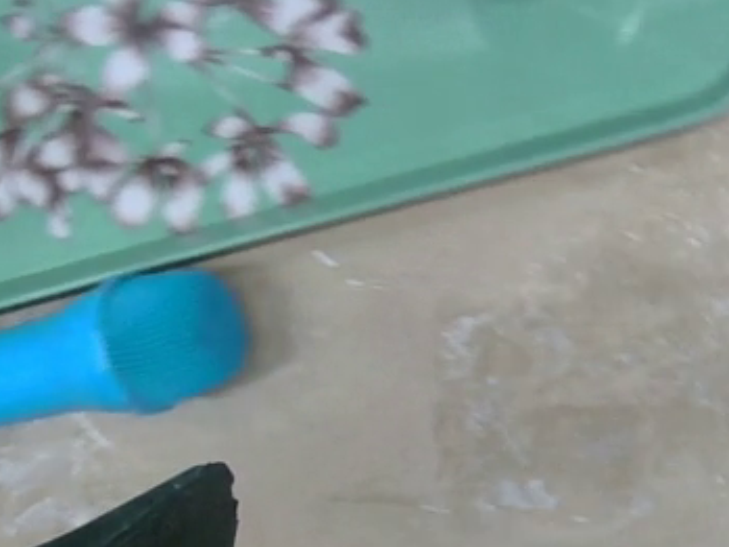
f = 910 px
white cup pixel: no white cup visible
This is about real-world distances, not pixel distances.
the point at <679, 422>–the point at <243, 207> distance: 17 cm
